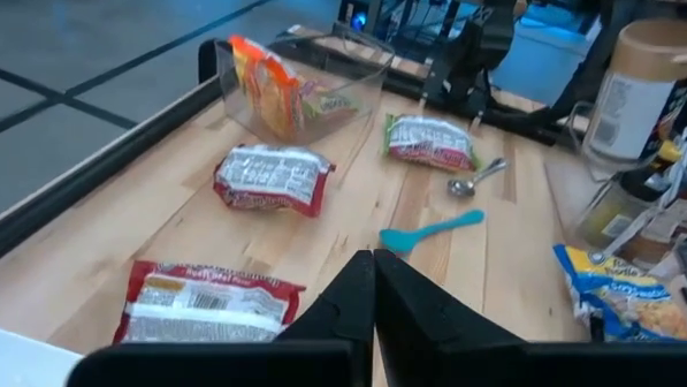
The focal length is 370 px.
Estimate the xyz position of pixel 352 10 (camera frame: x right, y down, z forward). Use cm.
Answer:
(6.8, -136.3, 280.5)

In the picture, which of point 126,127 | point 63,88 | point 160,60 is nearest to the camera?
point 126,127

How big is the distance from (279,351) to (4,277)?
417mm

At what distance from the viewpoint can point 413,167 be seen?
56.3 cm

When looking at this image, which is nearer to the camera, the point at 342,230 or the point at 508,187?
the point at 342,230

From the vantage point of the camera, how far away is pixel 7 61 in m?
2.125

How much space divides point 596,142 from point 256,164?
34.2cm

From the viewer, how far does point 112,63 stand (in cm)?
231.4

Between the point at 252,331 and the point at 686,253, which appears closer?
the point at 252,331

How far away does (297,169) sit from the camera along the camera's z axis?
416 millimetres

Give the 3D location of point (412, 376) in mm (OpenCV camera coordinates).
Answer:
(13, 34, 68)

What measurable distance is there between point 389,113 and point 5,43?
2.761 m

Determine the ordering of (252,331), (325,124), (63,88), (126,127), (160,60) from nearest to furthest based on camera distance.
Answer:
(252,331), (325,124), (126,127), (63,88), (160,60)

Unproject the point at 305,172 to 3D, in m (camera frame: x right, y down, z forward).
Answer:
(-0.042, -0.024, 0.415)

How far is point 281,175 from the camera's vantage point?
0.409 metres

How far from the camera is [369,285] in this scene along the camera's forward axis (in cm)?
8.0

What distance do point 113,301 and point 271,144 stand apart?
0.288 metres

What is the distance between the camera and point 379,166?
550 mm

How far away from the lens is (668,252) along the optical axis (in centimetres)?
46.3

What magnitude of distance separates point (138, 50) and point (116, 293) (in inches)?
105.38

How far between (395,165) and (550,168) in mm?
290

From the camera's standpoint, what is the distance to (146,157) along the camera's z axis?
47.0 centimetres

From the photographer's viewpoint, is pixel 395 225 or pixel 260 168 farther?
pixel 395 225
